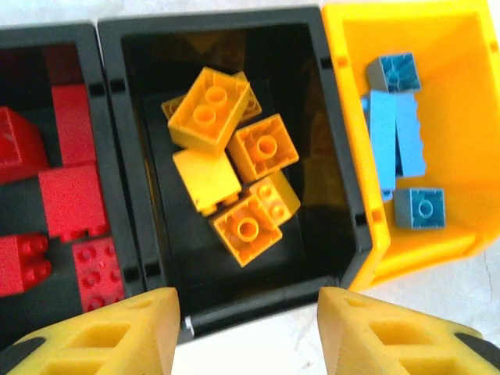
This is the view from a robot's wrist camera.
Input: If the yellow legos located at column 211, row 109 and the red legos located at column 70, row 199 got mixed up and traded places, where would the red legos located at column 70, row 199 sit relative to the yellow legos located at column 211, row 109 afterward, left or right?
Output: Right
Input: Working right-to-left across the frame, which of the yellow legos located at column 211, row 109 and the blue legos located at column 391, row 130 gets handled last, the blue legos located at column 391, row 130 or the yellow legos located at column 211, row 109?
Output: The yellow legos
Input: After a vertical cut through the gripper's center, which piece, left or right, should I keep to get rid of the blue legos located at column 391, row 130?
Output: Left
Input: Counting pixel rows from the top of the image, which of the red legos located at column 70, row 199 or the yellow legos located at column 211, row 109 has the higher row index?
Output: The red legos
